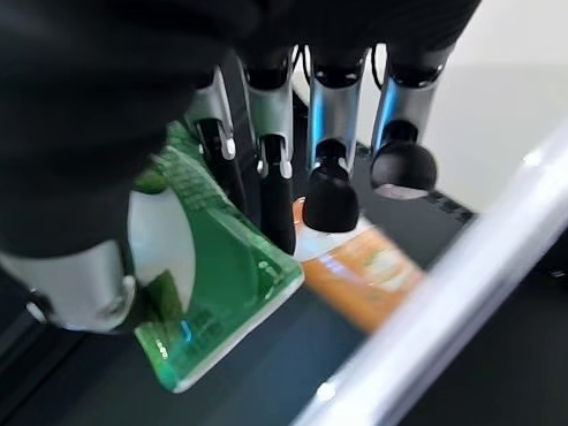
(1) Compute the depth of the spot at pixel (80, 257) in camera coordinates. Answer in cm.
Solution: 7.9 cm
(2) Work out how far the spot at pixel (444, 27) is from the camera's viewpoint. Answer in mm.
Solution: 75 mm
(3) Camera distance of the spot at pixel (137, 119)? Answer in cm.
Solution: 6.3 cm
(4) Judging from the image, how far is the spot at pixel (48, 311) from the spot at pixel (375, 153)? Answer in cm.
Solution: 10.4 cm
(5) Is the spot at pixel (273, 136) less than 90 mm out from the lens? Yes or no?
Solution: no
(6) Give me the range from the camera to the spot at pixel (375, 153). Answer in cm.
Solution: 12.5 cm
